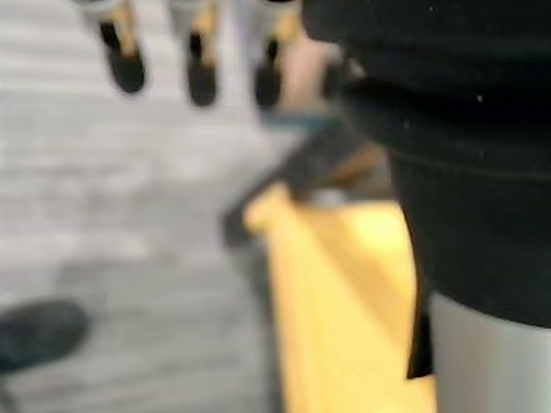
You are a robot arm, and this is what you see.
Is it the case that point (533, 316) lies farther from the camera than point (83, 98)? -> no
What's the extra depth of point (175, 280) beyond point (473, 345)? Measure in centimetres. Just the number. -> 46.9
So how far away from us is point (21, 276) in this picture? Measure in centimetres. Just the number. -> 46.8
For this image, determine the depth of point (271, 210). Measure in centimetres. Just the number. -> 44.0
